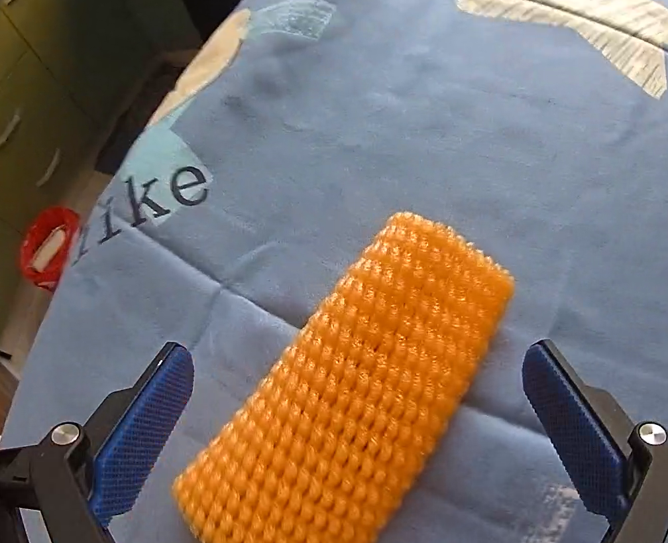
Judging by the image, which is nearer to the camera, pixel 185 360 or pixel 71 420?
pixel 185 360

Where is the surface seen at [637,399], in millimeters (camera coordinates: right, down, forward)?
(126, 57, 131)

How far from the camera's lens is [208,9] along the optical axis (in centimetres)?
108.2

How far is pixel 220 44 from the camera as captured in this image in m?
0.24

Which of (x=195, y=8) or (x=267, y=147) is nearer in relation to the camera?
(x=267, y=147)

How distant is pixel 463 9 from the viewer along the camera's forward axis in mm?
231

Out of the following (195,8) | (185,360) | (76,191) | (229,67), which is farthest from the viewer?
(76,191)

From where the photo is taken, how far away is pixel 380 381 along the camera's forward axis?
0.440ft

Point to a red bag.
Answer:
(49, 247)

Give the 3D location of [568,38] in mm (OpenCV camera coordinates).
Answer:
(156, -153, 206)

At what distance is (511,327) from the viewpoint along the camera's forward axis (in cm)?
15.5

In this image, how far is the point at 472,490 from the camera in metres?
0.14

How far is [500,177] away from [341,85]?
0.338 feet

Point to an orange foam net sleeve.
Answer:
[350, 403]

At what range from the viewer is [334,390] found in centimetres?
13.5

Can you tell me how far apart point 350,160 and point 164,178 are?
0.317 feet

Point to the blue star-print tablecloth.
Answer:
(556, 171)

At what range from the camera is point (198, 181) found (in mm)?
195

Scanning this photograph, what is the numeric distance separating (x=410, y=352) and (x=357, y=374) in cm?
2.0

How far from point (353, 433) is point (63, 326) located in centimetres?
15.3
